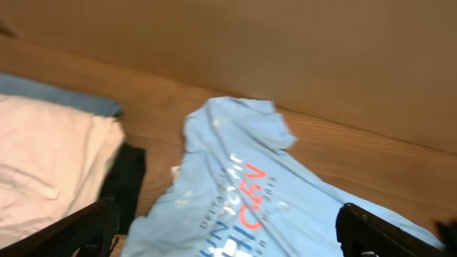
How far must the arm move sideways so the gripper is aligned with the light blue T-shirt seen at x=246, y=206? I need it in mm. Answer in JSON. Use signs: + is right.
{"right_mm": 39}

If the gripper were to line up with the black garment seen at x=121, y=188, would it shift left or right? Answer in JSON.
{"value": "left"}

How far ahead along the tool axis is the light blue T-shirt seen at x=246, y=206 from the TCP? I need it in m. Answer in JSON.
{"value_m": 0.311}

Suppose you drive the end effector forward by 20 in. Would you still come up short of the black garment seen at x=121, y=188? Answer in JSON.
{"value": false}

